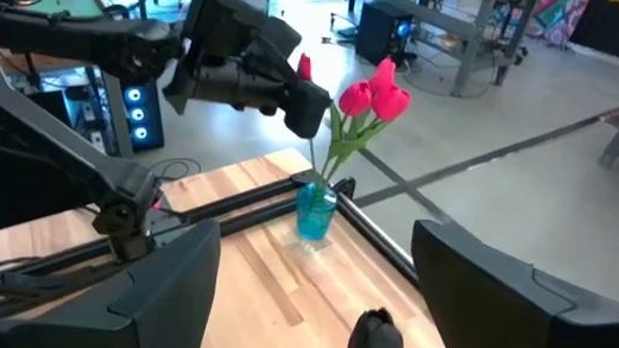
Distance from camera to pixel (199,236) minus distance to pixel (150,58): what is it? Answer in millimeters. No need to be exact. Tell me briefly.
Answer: Looks like -308 mm.
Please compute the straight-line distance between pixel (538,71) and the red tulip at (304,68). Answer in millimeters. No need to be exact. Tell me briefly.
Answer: They're about 4285 mm apart.
